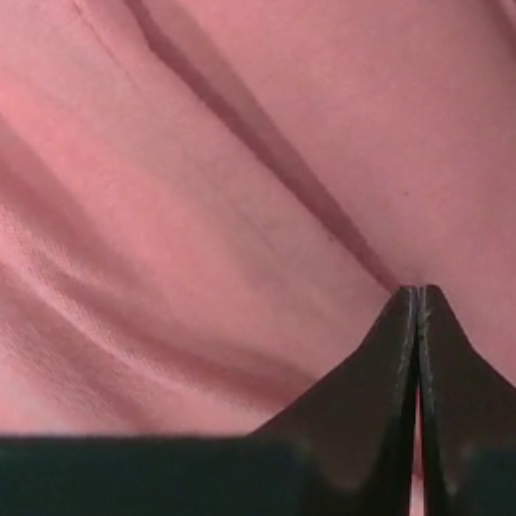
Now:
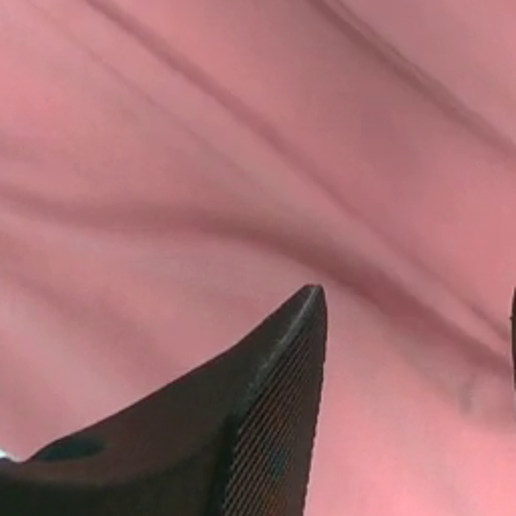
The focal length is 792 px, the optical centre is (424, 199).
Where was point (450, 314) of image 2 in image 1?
out of view
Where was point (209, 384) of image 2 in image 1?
on the gripper
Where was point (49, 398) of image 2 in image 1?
hidden
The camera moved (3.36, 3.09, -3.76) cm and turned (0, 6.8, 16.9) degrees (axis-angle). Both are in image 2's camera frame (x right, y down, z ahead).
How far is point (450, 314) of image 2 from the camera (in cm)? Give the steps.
Match in image 1: out of view, so can't triangulate
Estimated depth ≈ 20.9 cm
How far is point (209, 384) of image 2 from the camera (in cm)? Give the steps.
Match in image 1: it moves with the camera, so can't triangulate
Estimated depth ≈ 9.6 cm
